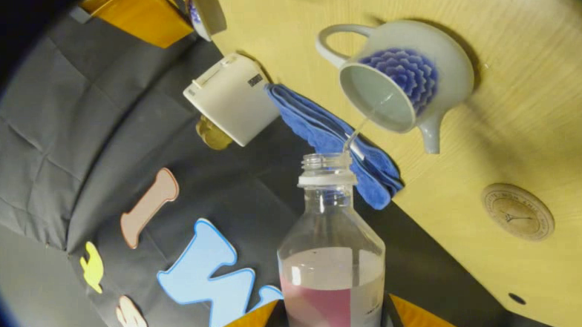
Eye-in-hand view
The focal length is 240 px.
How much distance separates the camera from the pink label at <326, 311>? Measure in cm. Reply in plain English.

The pink label at <326, 311> has a depth from the camera of 9.3 centimeters.

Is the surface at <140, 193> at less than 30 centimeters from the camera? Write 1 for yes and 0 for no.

0

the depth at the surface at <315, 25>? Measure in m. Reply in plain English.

The surface at <315, 25> appears at a camera distance of 0.232 meters.

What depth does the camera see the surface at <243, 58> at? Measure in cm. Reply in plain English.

From the lens, the surface at <243, 58> is about 48.1 centimeters away.

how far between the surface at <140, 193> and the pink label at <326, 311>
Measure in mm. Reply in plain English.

The distance separating the surface at <140, 193> and the pink label at <326, 311> is roughly 690 millimeters.

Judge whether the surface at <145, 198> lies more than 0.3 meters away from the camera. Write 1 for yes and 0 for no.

1

